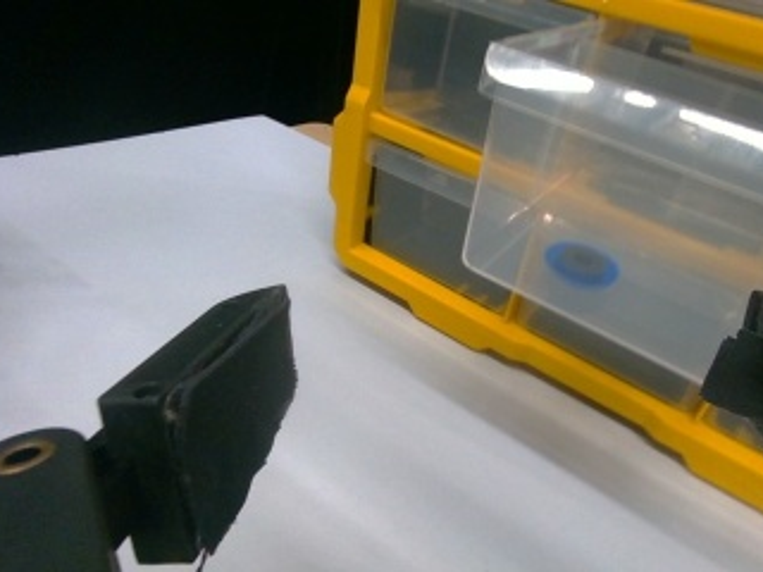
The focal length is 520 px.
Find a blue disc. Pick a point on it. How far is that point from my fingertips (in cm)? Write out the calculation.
Where the fingertips would meet: pixel (500, 315), depth ≈ 11.2 cm
Blue disc: pixel (580, 263), depth ≈ 17.8 cm
Ahead = object depth - fingertip depth = 17.8 - 11.2 = 6.6 cm
Right of the fingertips ≈ 3.3 cm
Down from the fingertips ≈ -1.4 cm
Distance = sqrt(ahead^2 + right^2 + down^2) = sqrt(6.6^2 + 3.3^2 + (-1.4)^2) = 7.5 cm
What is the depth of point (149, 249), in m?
0.354
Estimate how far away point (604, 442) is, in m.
0.292
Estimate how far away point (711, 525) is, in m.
0.259
